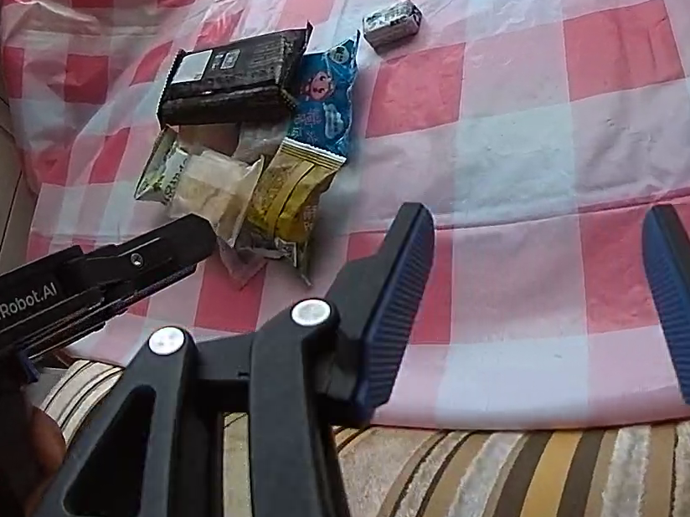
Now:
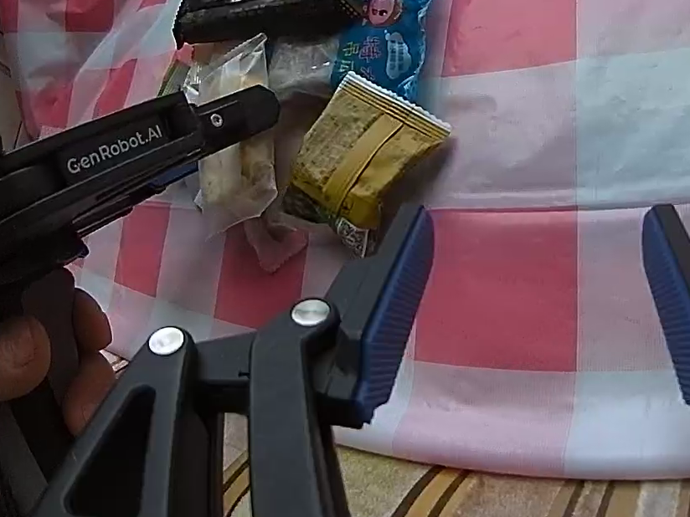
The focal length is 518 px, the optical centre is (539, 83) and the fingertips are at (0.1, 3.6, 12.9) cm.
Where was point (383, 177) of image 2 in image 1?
[315, 209]
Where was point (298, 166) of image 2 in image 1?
[252, 206]
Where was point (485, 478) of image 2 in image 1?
[379, 429]
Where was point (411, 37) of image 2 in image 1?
[342, 107]
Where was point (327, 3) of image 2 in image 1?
[273, 98]
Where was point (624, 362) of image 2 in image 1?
[484, 337]
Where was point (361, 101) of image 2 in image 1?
[297, 157]
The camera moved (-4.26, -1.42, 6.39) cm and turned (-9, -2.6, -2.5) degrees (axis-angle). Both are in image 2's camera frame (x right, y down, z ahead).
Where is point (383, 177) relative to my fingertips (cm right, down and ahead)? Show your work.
Same point in image 1: (315, 209)
Lens distortion: too large to triangulate
Depth by eye ≈ 17.3 cm
Right of the camera ≈ -5.5 cm
Down from the camera ≈ 3.3 cm
Offset = (right, down, depth) - fingertips = (-5.5, 3.3, 17.3) - (0.1, 3.6, 12.9) = (-5.6, -0.3, 4.4) cm
Would closing now pinch that exact spot? no
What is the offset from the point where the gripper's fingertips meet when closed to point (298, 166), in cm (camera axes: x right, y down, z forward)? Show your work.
Same point in image 1: (252, 206)
Lens distortion: too large to triangulate
Depth by eye ≈ 17.3 cm
Right of the camera ≈ -8.8 cm
Down from the camera ≈ 3.0 cm
Offset = (right, down, depth) - fingertips = (-8.8, 3.0, 17.3) - (0.1, 3.6, 12.9) = (-8.9, -0.6, 4.4) cm
Would closing now pinch that exact spot? no
